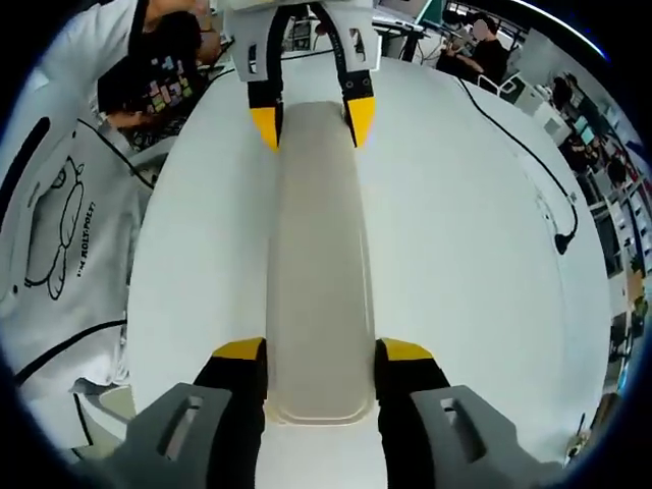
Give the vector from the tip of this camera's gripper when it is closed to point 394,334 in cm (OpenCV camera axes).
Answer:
(4.3, 1.4, 2.0)

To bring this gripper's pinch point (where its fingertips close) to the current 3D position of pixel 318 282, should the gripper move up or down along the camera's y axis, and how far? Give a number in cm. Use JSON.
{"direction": "up", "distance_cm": 3.7}

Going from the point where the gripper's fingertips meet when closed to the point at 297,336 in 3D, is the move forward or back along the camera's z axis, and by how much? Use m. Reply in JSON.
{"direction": "back", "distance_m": 0.035}

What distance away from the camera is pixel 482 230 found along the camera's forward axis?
188 mm

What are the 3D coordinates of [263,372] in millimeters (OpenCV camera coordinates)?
(-26, 57, 81)

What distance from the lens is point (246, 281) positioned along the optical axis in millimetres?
157

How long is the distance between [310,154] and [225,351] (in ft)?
0.408

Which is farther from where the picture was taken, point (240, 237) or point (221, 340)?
point (240, 237)

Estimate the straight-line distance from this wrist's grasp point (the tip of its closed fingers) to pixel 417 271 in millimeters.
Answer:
85

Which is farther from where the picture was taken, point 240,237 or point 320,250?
point 240,237

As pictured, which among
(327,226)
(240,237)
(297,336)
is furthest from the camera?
(240,237)

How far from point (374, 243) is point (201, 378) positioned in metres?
0.154

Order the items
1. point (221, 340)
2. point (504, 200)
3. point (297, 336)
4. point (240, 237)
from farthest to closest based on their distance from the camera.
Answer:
1. point (504, 200)
2. point (240, 237)
3. point (221, 340)
4. point (297, 336)

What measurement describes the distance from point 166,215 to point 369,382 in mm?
223

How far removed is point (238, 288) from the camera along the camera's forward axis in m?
0.155

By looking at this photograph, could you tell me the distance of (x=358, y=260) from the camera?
10.6 centimetres

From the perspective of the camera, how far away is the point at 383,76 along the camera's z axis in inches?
12.28

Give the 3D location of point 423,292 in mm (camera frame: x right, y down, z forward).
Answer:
(83, 40, 161)

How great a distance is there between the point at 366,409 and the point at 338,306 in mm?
56

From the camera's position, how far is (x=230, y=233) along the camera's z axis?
17.2 cm

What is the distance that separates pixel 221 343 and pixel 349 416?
107mm

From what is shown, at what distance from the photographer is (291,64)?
0.316 metres

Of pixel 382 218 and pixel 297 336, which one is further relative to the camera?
pixel 382 218

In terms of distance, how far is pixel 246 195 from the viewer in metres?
0.187

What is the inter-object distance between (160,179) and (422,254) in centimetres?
29.2

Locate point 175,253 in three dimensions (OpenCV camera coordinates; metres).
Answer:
(-0.132, 0.008, 0.162)

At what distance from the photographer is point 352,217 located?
115mm
